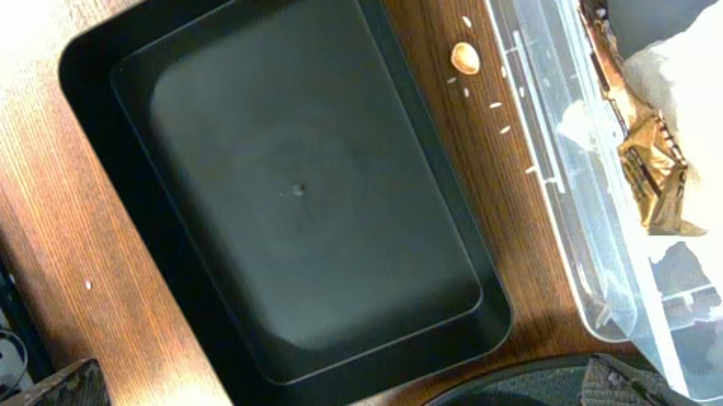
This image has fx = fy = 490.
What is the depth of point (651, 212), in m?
0.261
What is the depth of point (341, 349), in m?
0.346
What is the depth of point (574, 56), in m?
0.205
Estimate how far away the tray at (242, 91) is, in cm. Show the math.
True size ≈ 19.3 cm
Edge pixels: (148, 247), (431, 120)
Size in the image = √((431 - 148)² + (247 - 120)²) = 310 px
Distance = focal length × true size / size in the image = 490 × 19.3 / 310 = 30.5 cm
